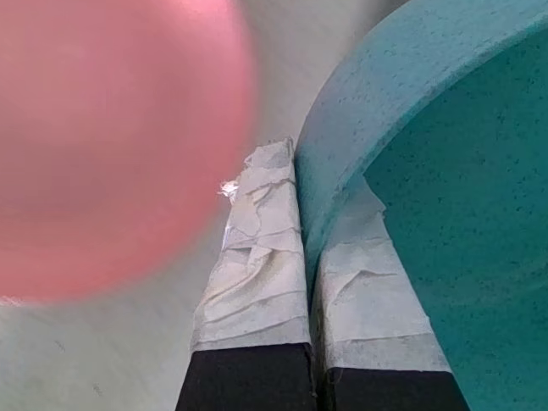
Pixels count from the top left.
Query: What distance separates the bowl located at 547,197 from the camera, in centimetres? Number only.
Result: 15.7
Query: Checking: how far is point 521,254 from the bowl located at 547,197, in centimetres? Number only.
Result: 1.8
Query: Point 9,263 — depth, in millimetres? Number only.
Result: 251
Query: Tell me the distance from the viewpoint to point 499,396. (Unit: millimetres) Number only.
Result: 149
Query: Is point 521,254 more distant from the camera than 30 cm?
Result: Nope.
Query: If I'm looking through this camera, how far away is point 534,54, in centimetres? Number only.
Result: 13.6
